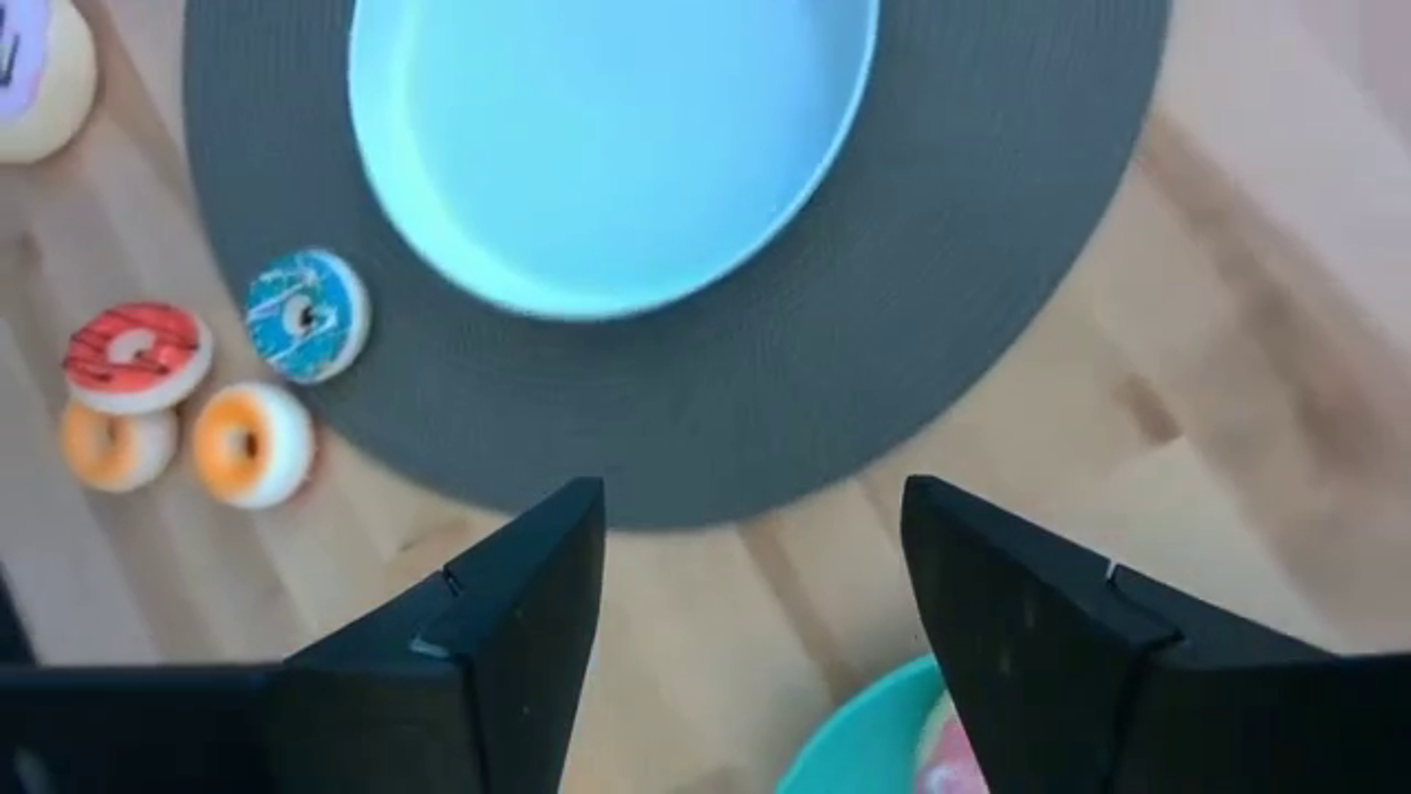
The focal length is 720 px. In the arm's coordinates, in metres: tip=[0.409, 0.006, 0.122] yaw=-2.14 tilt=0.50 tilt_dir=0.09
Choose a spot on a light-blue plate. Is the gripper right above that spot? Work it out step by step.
Light-blue plate: at (600, 140)
Where the gripper would land: (860, 464)
Offset right in the image: about -0.088 m
Offset up in the image: about 0.112 m
Image right, in the arm's axes = (cos(yaw), sin(yaw)) = (cos(-2.14), sin(-2.14)) = (-0.539, -0.842)
Image up, in the arm's axes = (-sin(yaw), cos(yaw)) = (0.842, -0.539)
Move = offset right * image right + offset up * image up = -0.088 * (-0.539, -0.842) + 0.112 * (0.842, -0.539) = (0.142, 0.014) m
New position = tip + move = (0.409, 0.006) + (0.142, 0.014) = (0.551, 0.020) m
Length of the move = sqrt(0.142^2 + 0.014^2) = 0.143 m
Lined up (within 0.02 m)? 0.143 >= 0.02, so no
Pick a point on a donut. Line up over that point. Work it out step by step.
Donut: at (305, 298)
Where the gripper would land: (860, 464)
Offset right in the image: about -0.201 m
Offset up in the image: about 0.059 m
Image right, in the arm's axes = (cos(yaw), sin(yaw)) = (cos(-2.14), sin(-2.14)) = (-0.539, -0.842)
Image up, in the arm's axes = (-sin(yaw), cos(yaw)) = (0.842, -0.539)
Move = offset right * image right + offset up * image up = -0.201 * (-0.539, -0.842) + 0.059 * (0.842, -0.539) = (0.158, 0.137) m
New position = tip + move = (0.409, 0.006) + (0.158, 0.137) = (0.567, 0.143) m
Length of the move = sqrt(0.158^2 + 0.137^2) = 0.209 m
Already lined up (within 0.02 m)? 0.209 >= 0.02, so no
